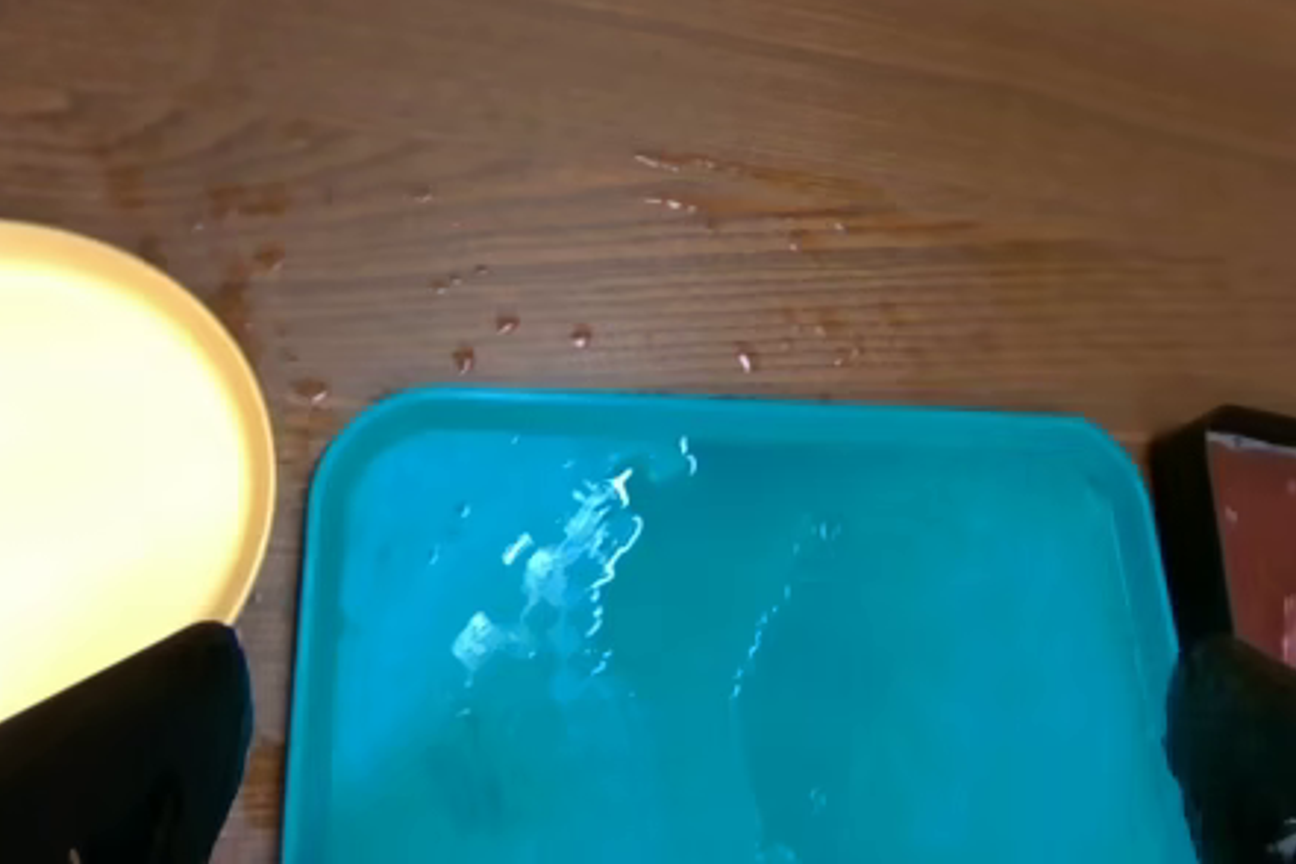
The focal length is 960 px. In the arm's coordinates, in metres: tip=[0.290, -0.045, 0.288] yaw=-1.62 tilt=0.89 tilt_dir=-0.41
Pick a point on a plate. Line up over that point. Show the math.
Plate: at (24, 468)
Going straight down, the gripper lands at: (391, 685)
Error right in the image: about -0.128 m
Error up in the image: about 0.068 m
Image right, in the arm's axes = (cos(yaw), sin(yaw)) = (cos(-1.62), sin(-1.62)) = (-0.049, -0.999)
Image up, in the arm's axes = (-sin(yaw), cos(yaw)) = (0.999, -0.049)
Move = error right * image right + error up * image up = -0.128 * (-0.049, -0.999) + 0.068 * (0.999, -0.049) = (0.074, 0.125) m
Target = tip + move = (0.290, -0.045) + (0.074, 0.125) = (0.364, 0.080) m
Distance to move = sqrt(0.074^2 + 0.125^2) = 0.145 m
Lined up already (within 0.02 m)? 0.145 >= 0.02, so no
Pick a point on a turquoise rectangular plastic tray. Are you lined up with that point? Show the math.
Turquoise rectangular plastic tray: at (712, 630)
Going straight down, the gripper lands at: (391, 685)
Error right in the image: about 0.129 m
Error up in the image: about 0.023 m
Image right, in the arm's axes = (cos(yaw), sin(yaw)) = (cos(-1.62), sin(-1.62)) = (-0.049, -0.999)
Image up, in the arm's axes = (-sin(yaw), cos(yaw)) = (0.999, -0.049)
Move = error right * image right + error up * image up = 0.129 * (-0.049, -0.999) + 0.023 * (0.999, -0.049) = (0.017, -0.130) m
Target = tip + move = (0.290, -0.045) + (0.017, -0.130) = (0.307, -0.175) m
Distance to move = sqrt(0.017^2 + (-0.130)^2) = 0.131 m
Lined up (within 0.02 m)? 0.131 >= 0.02, so no
